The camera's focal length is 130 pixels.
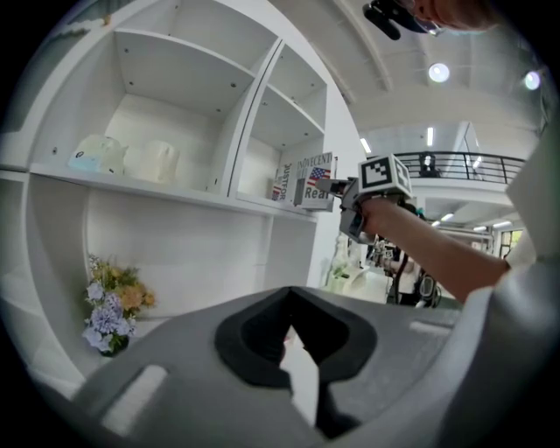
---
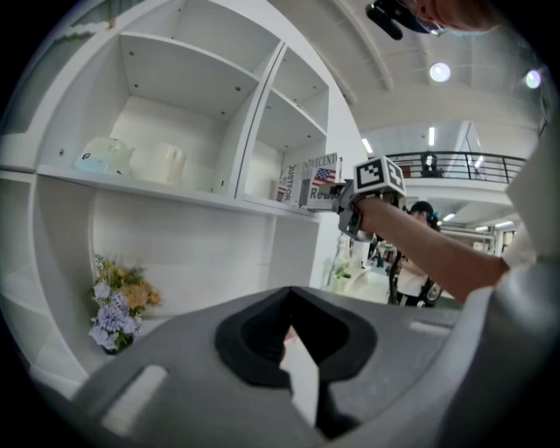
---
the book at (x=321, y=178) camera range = 14 inches
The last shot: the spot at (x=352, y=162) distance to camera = 45 inches
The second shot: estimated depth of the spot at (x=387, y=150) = 127 inches
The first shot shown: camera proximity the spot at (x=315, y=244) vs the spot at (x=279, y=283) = The spot at (x=315, y=244)
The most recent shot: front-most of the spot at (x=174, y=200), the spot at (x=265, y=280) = The spot at (x=174, y=200)
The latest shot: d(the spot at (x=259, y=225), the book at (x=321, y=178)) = 13 inches
